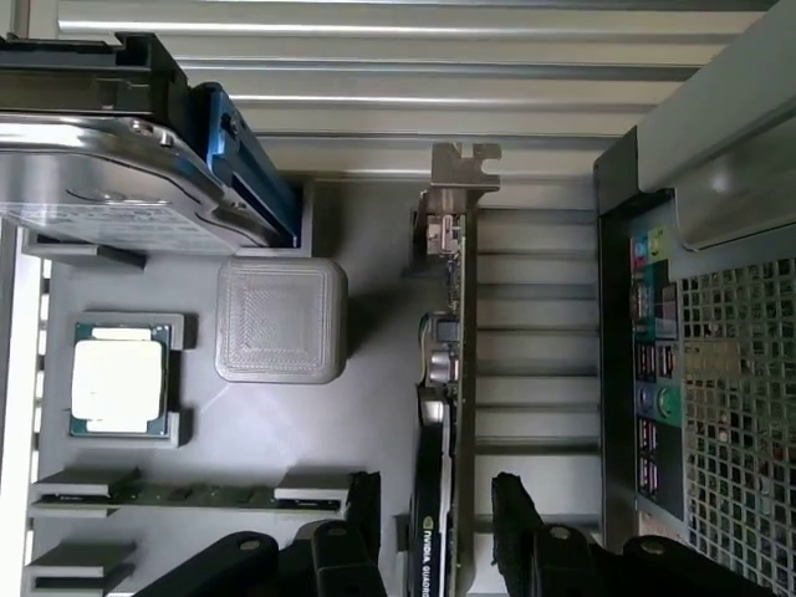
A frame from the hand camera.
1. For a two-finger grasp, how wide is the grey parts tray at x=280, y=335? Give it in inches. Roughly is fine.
1 in.
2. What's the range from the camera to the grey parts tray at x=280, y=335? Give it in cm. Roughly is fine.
11 cm.
